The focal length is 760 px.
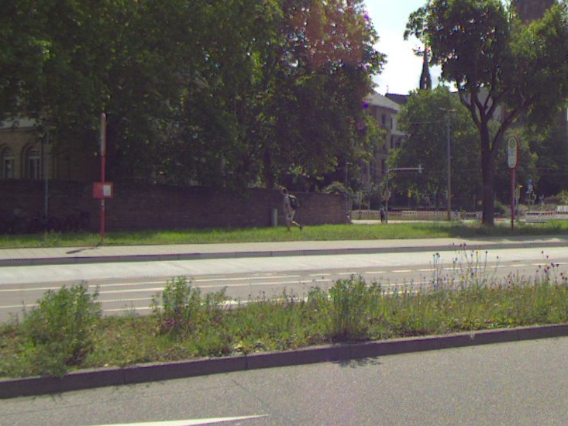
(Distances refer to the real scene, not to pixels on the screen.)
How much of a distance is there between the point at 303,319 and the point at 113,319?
6.23ft

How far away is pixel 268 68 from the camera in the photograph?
50113mm

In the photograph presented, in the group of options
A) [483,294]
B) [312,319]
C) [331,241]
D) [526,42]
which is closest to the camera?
[312,319]

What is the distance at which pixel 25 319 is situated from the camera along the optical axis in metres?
7.00

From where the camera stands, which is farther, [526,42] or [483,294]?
[526,42]

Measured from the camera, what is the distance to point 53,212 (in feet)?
116

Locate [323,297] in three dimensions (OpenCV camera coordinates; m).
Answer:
(0.39, 0.78, 7.36)

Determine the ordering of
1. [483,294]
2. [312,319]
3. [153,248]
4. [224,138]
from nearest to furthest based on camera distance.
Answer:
1. [312,319]
2. [483,294]
3. [153,248]
4. [224,138]

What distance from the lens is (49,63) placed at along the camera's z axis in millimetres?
27875

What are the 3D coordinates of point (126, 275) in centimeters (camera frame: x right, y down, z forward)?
(-305, 117, 1543)

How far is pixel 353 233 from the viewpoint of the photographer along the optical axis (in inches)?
996

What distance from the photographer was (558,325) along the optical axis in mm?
7989

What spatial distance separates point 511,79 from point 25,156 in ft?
110

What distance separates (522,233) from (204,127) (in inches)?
718

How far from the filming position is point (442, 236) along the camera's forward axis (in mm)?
24283

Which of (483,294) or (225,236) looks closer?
(483,294)

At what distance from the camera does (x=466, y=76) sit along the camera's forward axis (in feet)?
112

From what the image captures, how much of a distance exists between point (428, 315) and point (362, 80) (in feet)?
132

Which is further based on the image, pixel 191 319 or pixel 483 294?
pixel 483 294

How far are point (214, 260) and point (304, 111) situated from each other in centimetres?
2515

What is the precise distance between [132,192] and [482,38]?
1857 cm

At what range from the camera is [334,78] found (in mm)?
46237

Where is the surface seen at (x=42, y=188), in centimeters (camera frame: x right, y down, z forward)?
(-1046, -104, 3468)
